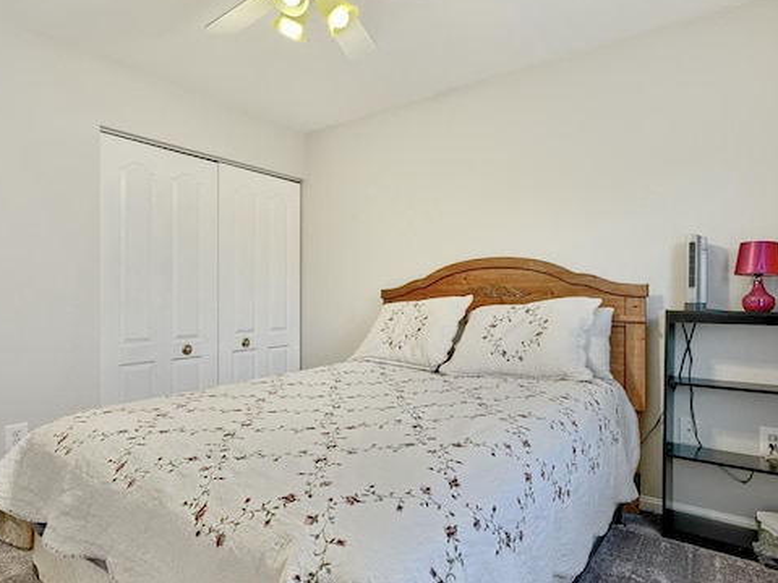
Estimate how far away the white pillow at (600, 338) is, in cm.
235.4
